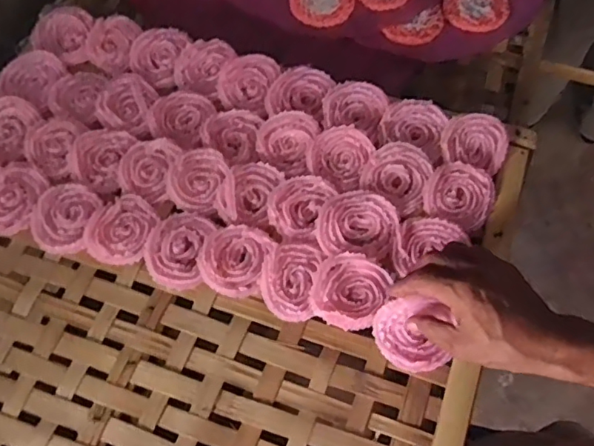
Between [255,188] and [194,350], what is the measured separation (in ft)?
0.574

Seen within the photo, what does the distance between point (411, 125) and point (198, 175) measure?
23.3 cm

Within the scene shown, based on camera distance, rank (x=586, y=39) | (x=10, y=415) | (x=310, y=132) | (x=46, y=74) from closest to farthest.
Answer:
(x=10, y=415) < (x=310, y=132) < (x=46, y=74) < (x=586, y=39)

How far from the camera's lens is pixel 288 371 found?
48.5 cm

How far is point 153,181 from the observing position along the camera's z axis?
577 mm

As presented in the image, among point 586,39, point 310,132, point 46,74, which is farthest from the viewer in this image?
point 586,39

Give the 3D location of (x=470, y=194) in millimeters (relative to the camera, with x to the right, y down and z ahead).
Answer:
(177, -29, 532)

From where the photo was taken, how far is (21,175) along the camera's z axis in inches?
23.34

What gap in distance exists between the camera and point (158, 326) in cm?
51.8

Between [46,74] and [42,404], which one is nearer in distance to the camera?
[42,404]

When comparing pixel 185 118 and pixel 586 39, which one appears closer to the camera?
pixel 185 118

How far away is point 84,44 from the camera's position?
0.655 m

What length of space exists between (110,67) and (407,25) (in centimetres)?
35.2

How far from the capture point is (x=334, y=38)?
0.658 metres

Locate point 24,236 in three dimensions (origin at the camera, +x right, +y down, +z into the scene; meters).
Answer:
(-0.274, 0.015, 0.568)

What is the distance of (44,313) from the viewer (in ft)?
1.752

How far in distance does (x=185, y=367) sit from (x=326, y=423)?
0.463 feet

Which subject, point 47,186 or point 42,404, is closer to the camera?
point 42,404

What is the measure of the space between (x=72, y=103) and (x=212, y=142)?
0.172m

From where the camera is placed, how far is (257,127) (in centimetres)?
59.0

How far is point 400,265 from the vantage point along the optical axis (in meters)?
0.510

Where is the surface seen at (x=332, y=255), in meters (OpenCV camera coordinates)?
(0.035, 0.033, 0.520)
